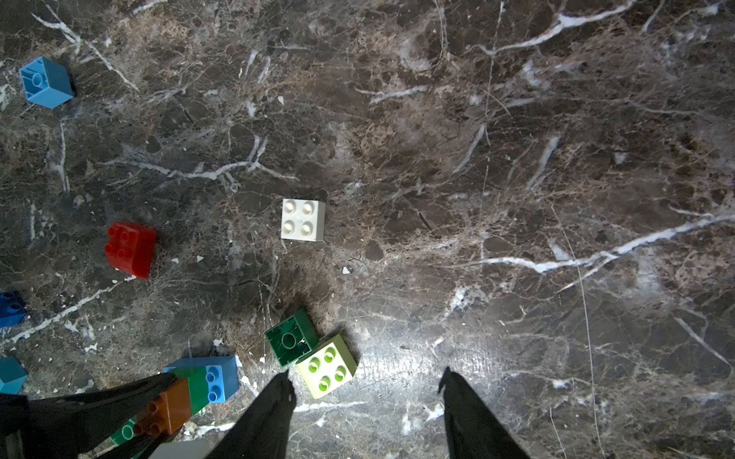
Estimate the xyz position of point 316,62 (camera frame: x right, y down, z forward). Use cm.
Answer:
(-4.3, -14.5, 23.1)

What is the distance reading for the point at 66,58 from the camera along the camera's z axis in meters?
0.28

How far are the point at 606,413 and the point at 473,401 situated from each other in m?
0.21

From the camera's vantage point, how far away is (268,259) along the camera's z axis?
0.797 ft

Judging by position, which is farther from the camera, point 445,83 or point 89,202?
point 89,202

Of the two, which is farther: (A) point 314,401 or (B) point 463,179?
(A) point 314,401

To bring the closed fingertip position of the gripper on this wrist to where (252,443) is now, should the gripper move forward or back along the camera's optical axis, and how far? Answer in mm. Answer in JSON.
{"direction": "back", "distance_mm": 32}

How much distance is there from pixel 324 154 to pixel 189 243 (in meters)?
0.16

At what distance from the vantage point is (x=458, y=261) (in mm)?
212

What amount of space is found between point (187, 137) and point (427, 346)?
0.29 meters

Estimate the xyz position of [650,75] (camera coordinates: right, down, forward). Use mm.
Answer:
(206, -108, 185)

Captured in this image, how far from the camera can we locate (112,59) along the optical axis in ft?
0.89

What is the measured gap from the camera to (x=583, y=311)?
0.642 ft

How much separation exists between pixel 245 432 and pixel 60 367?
1.304 feet

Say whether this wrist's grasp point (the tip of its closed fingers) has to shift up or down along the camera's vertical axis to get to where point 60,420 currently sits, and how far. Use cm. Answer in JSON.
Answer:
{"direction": "down", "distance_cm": 3.9}

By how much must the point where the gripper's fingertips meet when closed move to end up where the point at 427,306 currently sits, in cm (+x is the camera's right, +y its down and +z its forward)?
(5.3, 0.5, 12.1)

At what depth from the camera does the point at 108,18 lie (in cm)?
27.1

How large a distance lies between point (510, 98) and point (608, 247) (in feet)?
0.42

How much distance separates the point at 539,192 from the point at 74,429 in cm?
32.5

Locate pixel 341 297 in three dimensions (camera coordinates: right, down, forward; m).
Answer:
(-0.020, 0.051, 0.230)

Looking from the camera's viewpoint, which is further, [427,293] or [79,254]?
[79,254]

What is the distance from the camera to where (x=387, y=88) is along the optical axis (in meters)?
0.22

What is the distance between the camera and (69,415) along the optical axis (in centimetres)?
13.8

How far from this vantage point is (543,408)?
0.661 feet

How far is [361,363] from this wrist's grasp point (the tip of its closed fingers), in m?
0.14
